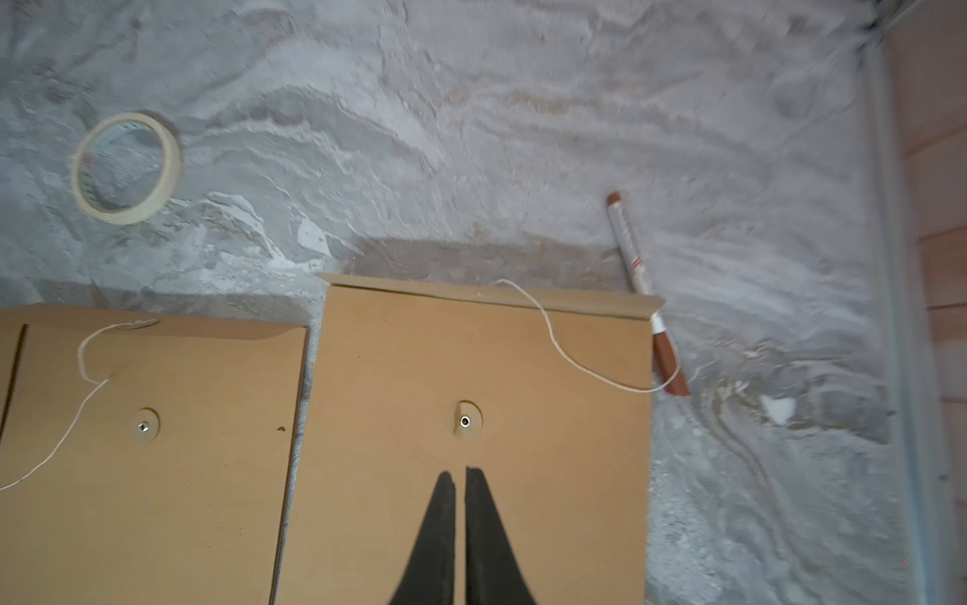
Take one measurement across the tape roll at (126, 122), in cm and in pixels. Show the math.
Physical size ≈ 9.3 cm
Edges: (103, 221), (148, 116)
Apparent size = √((148 - 103)² + (221 - 116)²) = 114 px
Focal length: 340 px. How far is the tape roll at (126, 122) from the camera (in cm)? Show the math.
Distance = focal length × physical size / apparent size = 340 × 9.3 / 114 = 27.7 cm
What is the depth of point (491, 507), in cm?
7.8
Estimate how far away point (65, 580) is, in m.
0.24
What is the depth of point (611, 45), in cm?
28.5
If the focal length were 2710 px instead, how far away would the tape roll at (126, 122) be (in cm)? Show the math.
Distance = focal length × physical size / apparent size = 2710 × 9.3 / 114 = 221.1 cm
